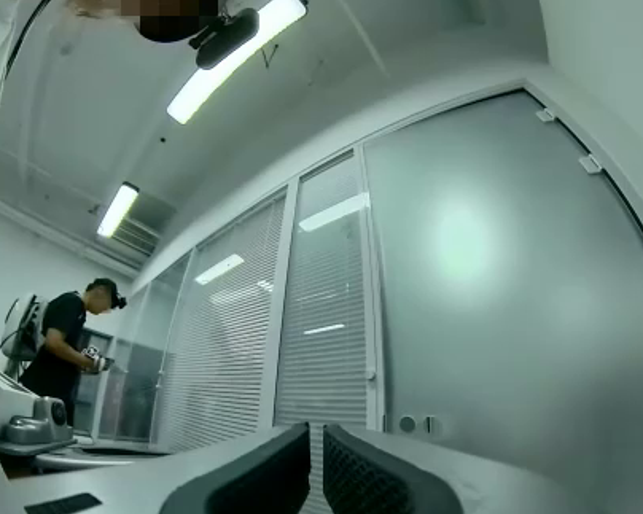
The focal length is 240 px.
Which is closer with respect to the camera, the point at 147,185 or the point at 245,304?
the point at 245,304

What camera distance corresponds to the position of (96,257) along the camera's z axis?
3165 millimetres

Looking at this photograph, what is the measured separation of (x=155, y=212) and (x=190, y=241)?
1885 millimetres

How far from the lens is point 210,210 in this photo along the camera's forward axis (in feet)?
7.06

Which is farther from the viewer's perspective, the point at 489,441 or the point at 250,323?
the point at 250,323

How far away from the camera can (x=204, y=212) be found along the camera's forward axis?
2.28 metres

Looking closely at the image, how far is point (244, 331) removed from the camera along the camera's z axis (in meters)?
1.05

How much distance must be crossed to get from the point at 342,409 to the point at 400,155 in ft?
3.41

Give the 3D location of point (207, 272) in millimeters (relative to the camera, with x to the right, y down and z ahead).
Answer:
(-804, 96, 1600)

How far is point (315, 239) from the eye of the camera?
107.2 centimetres

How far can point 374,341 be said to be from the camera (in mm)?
678

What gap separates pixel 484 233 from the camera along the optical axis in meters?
0.66

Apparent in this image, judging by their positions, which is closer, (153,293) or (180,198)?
(153,293)

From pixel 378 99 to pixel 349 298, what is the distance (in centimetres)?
129.3

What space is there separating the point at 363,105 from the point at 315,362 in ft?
5.00

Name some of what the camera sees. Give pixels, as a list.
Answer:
- lit ceiling light (237, 58)
- person (66, 341)

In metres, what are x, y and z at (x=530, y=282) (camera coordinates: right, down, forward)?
(0.551, 0.045, 0.521)

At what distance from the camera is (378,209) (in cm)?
95.3
